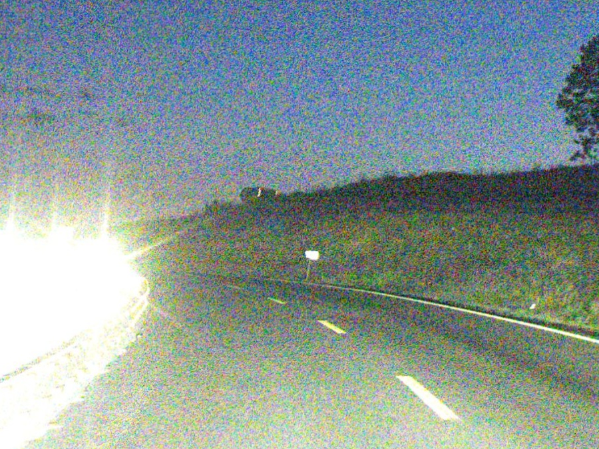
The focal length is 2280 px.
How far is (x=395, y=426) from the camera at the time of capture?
761 inches

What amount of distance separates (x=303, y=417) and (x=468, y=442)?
2.61 meters

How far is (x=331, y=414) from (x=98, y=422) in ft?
7.83

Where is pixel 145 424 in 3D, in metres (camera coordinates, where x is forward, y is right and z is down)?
(19.31, -1.30, 1.68)

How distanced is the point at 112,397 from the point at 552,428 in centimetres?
479

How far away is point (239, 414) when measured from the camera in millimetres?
20488

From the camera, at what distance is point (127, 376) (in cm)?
2579

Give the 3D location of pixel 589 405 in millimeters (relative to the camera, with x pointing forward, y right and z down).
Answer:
(22179, 2824, 1751)

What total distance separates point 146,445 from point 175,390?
6260mm

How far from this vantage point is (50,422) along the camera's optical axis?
56.4 feet

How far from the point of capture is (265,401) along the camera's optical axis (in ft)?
72.5

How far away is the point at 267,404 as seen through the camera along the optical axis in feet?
70.3

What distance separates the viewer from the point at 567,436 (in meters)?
18.6

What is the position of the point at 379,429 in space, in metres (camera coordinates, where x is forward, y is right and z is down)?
(19.02, 0.66, 1.70)

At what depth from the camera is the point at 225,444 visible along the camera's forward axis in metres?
17.3

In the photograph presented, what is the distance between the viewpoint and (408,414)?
20767 mm
